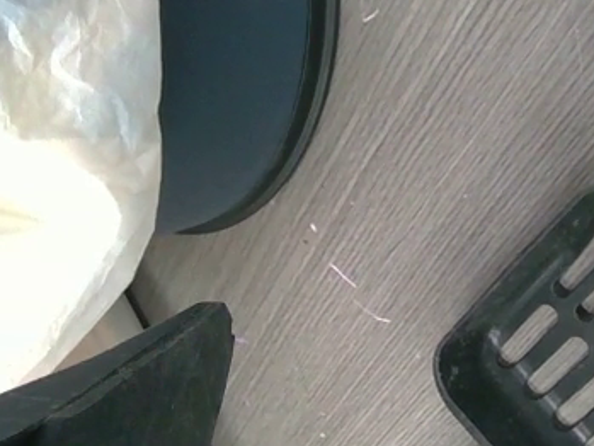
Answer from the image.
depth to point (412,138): 28 centimetres.
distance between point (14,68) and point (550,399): 20 centimetres.
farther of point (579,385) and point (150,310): Point (150,310).
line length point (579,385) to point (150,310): 25 centimetres.
